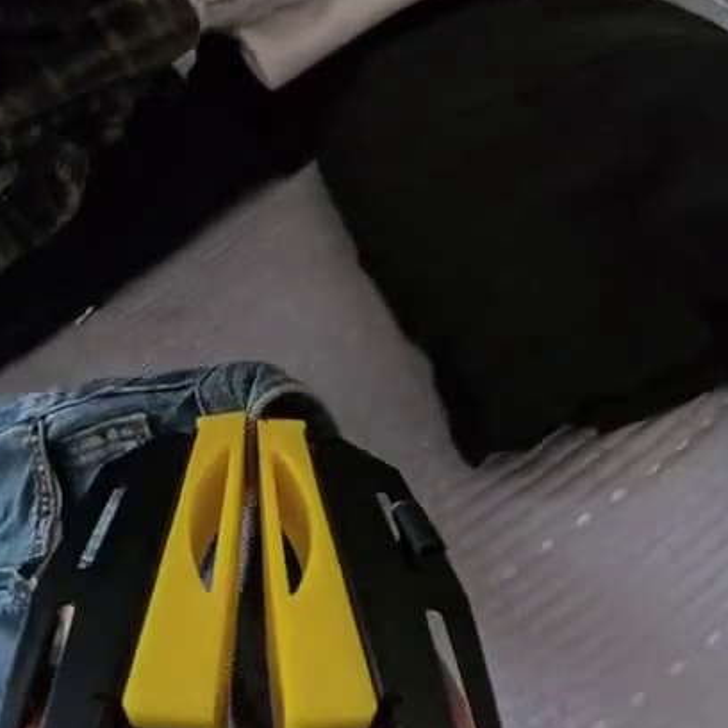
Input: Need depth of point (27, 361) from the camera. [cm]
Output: Roughly 33.3 centimetres.
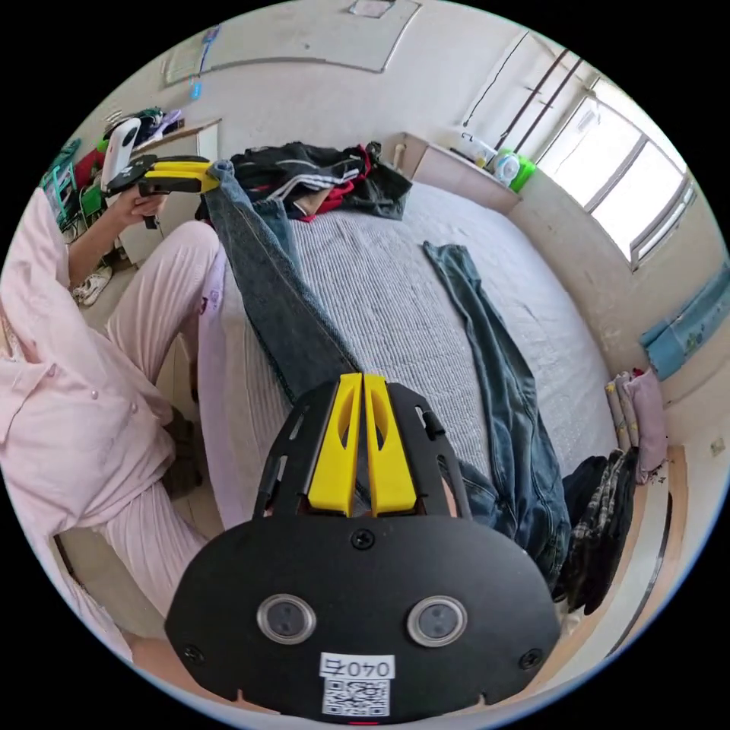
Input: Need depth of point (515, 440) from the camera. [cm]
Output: Roughly 44.8 centimetres.
